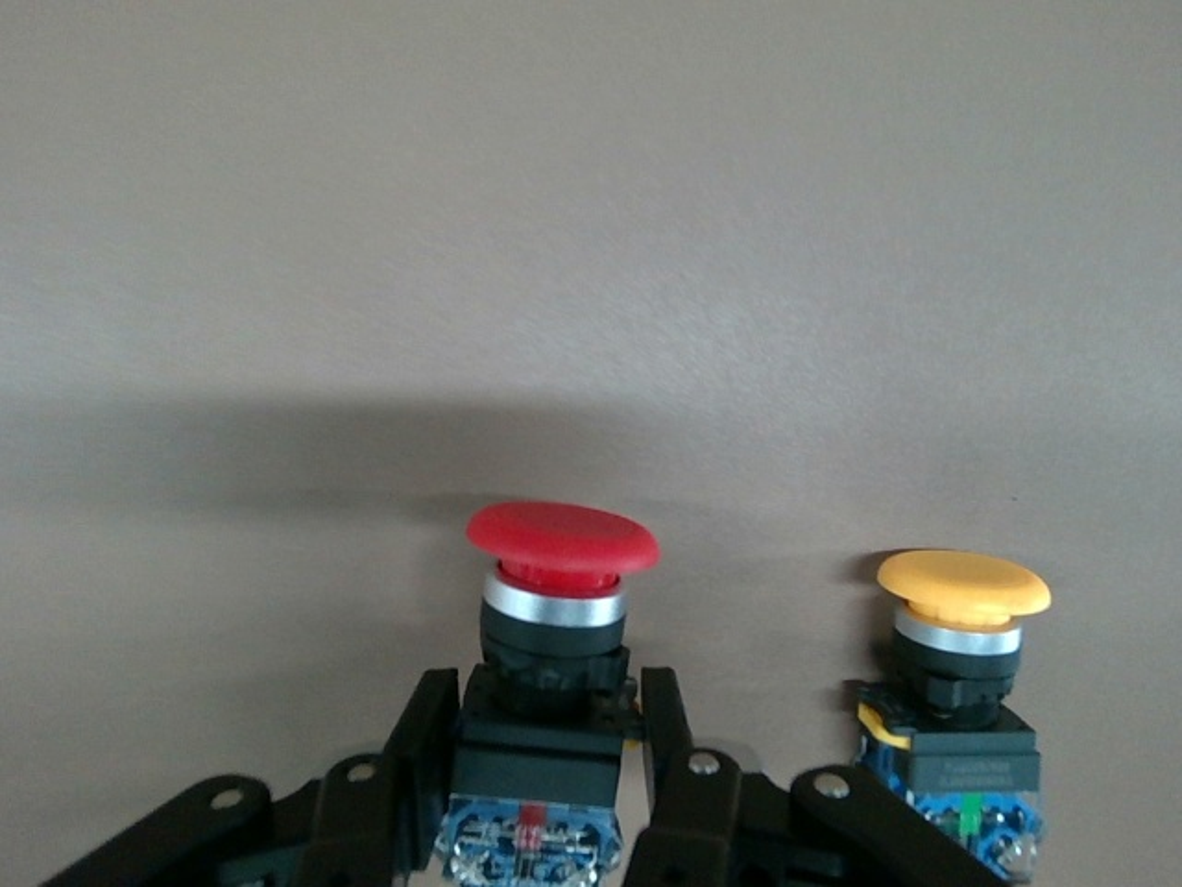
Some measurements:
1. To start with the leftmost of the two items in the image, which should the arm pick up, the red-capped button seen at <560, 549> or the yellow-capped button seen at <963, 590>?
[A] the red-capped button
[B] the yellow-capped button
A
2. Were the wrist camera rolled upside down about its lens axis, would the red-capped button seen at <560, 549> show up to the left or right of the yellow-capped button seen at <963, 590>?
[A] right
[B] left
A
